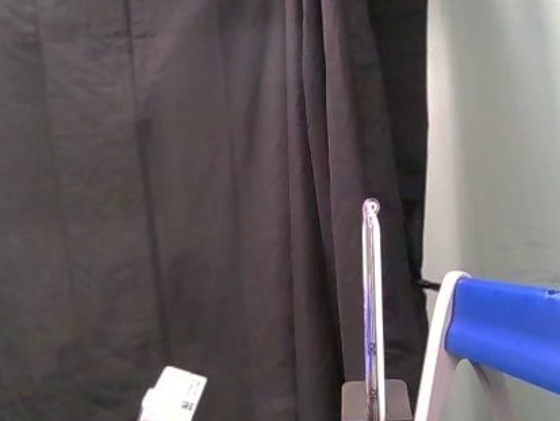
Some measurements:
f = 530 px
Operator: Let me check the distance from pixel (231,18) to pixel (456,173). Answer in centimetres.
Robot: 62.5 centimetres
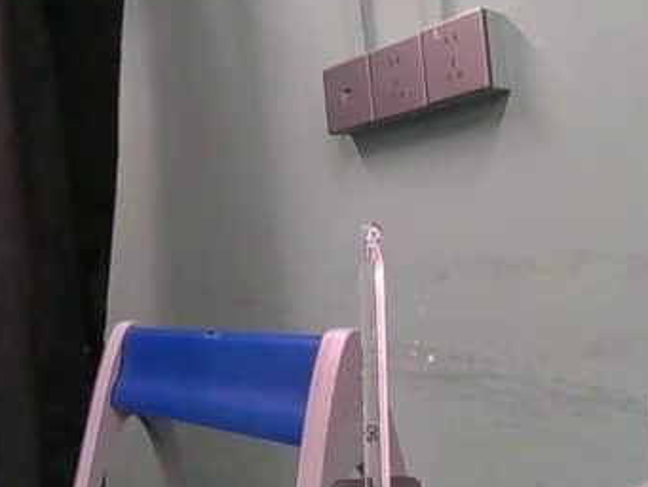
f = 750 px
Operator: Let me check the distance from pixel (251,246) to pixel (481,0). Answer in centimetres.
Robot: 53.3 centimetres
